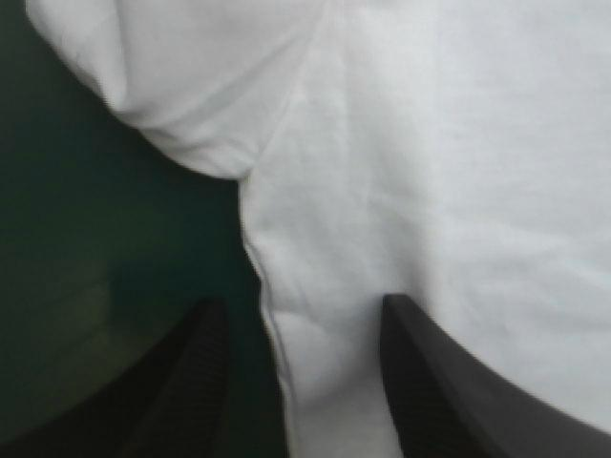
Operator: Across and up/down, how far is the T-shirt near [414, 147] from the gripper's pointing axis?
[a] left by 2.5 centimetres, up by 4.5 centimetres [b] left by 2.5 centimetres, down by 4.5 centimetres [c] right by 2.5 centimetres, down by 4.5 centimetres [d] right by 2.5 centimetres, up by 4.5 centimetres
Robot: d
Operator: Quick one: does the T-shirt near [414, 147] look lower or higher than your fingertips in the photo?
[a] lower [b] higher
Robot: b
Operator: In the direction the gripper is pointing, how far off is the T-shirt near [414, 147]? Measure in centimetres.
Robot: 0.9 centimetres
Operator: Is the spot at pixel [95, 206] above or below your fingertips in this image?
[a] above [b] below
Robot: a
